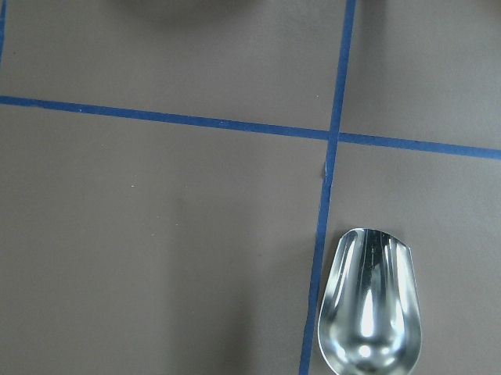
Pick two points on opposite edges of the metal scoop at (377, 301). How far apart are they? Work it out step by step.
Real span ~ 9.5 cm
Edges: (322, 301), (417, 301)
Span in pixels = 417 - 322 = 95 px
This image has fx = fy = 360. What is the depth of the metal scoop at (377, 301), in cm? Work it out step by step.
Distance from the camera = focal length * real span / span in pixels = 360 * 9.5 / 95 = 36.0 cm
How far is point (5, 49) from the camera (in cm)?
42.8
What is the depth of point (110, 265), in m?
0.409
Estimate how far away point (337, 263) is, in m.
0.376
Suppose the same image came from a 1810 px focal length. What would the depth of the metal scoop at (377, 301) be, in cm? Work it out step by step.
Distance from the camera = focal length * real span / span in pixels = 1810 * 9.5 / 95 = 181.0 cm
